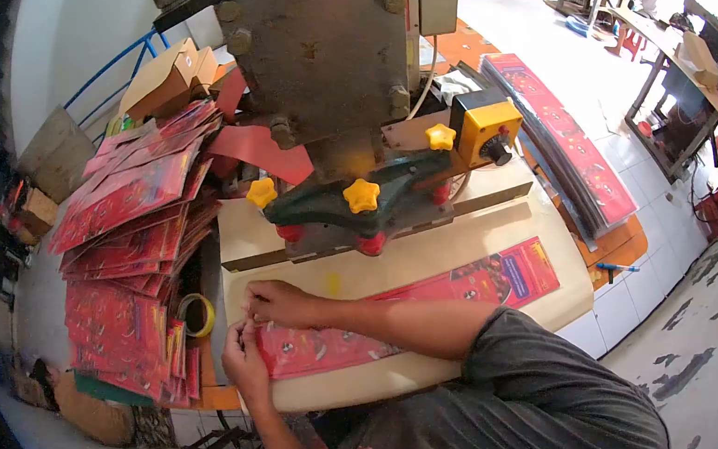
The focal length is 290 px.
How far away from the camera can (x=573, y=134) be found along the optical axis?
48.7 cm

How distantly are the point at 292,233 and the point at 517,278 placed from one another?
1.241 ft

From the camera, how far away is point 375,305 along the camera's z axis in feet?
1.341

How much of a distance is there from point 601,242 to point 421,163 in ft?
1.451

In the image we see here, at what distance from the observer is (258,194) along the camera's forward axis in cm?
31.4

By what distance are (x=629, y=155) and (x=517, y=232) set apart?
2.138 meters

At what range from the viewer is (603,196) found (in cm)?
40.9

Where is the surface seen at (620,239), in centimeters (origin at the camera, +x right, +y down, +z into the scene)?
(55.2, 4.8, 41.9)

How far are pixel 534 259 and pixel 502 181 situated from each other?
0.174m

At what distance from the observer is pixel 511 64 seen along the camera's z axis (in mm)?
612

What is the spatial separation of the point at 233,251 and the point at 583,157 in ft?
2.503

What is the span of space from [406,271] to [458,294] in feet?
0.325

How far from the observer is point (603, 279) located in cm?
40.6

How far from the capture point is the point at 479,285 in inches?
17.62

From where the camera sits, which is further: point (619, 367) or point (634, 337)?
point (634, 337)

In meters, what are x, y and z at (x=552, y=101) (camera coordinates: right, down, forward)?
(0.476, -0.300, 0.538)

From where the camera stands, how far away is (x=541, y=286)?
42.1cm

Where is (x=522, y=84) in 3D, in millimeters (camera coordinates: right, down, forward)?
(412, -355, 576)

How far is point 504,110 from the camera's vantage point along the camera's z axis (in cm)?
29.5
